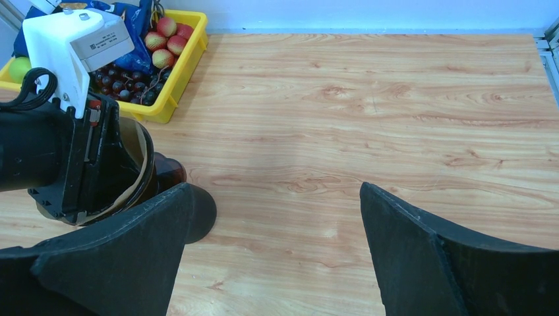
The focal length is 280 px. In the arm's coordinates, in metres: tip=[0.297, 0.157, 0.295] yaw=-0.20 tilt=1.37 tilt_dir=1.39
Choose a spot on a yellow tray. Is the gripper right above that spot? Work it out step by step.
Yellow tray: at (156, 113)
Going straight down, the gripper lands at: (296, 262)
Error right in the picture ≈ -0.224 m
Error up in the picture ≈ 0.233 m
Picture right, in the arm's axes = (cos(yaw), sin(yaw)) = (cos(-0.20), sin(-0.20)) = (0.980, -0.199)
Picture up, in the arm's axes = (-sin(yaw), cos(yaw)) = (0.199, 0.980)
Move = error right × picture right + error up × picture up = -0.224 × (0.980, -0.199) + 0.233 × (0.199, 0.980) = (-0.173, 0.273) m
New position = tip + move = (0.297, 0.157) + (-0.173, 0.273) = (0.124, 0.430) m
Distance to move = √((-0.173)² + 0.273²) = 0.323 m
Lined up (within 0.02 m)? 0.323 ≥ 0.02, so no
